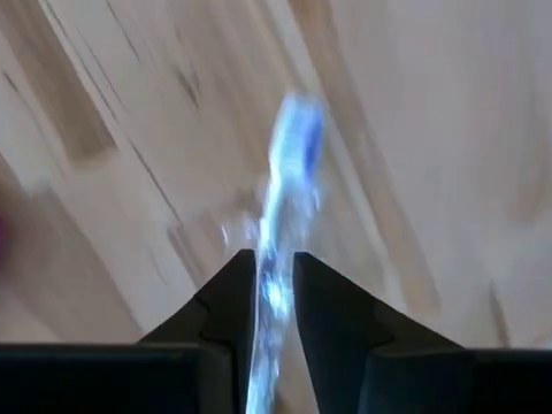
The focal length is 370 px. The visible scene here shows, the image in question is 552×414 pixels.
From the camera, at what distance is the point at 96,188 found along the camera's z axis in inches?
6.21

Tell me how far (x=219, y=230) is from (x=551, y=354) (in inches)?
5.65

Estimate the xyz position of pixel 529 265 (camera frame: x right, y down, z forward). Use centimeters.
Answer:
(12.9, 3.0, 20.1)

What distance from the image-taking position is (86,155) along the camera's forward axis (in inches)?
6.07

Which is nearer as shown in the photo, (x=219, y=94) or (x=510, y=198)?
(x=219, y=94)

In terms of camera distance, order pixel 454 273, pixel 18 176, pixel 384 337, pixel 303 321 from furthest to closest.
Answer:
1. pixel 454 273
2. pixel 18 176
3. pixel 303 321
4. pixel 384 337

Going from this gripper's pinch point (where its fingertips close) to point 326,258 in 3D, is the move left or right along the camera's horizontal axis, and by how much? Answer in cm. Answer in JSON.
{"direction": "right", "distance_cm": 2.4}

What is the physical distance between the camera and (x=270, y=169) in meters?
0.169

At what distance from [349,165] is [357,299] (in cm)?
10.6

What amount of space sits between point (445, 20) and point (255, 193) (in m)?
0.111

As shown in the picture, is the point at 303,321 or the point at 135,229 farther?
the point at 135,229

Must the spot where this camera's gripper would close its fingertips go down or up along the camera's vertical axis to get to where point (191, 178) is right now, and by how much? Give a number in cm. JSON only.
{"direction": "up", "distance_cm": 3.3}

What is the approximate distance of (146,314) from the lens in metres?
0.175

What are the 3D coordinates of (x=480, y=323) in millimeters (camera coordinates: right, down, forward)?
(107, 62, 205)

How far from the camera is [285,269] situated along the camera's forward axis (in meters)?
0.179

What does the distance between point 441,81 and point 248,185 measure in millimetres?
97

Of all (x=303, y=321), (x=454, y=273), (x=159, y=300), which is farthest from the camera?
(x=454, y=273)

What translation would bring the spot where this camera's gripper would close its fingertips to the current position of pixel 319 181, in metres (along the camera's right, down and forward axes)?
(0.019, -0.032, 0.064)

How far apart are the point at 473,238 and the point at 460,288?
0.087 feet

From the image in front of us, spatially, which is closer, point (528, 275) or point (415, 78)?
point (415, 78)

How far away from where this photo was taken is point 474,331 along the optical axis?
206 mm

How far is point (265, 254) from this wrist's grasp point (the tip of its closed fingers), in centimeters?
6.6

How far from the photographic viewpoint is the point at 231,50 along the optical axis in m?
0.155

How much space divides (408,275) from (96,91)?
16.9 centimetres

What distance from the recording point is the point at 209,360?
0.123 ft

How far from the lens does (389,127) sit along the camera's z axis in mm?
173

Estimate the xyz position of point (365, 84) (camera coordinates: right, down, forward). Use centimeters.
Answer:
(3.9, -5.4, 16.7)
